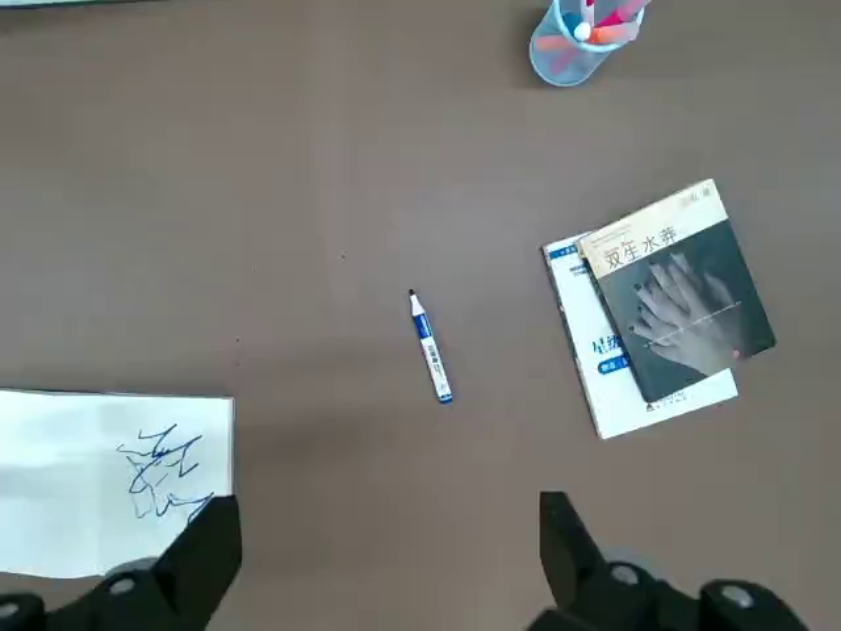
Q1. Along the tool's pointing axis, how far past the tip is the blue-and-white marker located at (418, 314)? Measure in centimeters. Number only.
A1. 42.9

